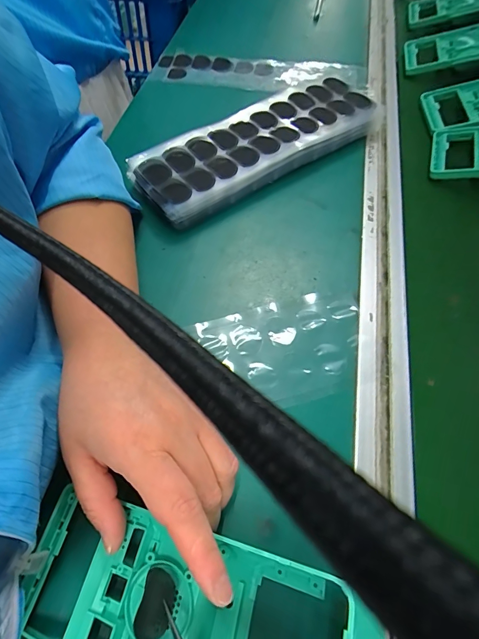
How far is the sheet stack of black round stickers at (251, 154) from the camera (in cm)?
40.0
